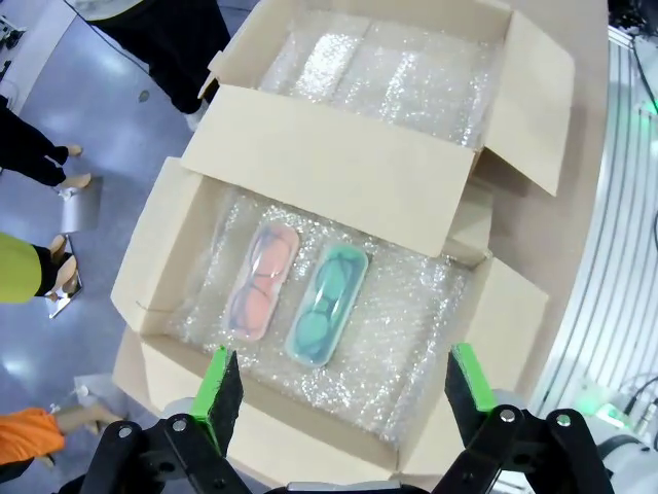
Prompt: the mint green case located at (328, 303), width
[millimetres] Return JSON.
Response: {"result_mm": 65}

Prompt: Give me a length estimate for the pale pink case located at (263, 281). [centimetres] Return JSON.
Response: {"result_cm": 16.9}

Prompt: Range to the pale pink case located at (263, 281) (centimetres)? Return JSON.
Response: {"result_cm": 50.6}

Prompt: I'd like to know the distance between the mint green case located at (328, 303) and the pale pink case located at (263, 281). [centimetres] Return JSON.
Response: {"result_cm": 10.1}

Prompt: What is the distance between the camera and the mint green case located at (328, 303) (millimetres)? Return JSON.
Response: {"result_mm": 464}

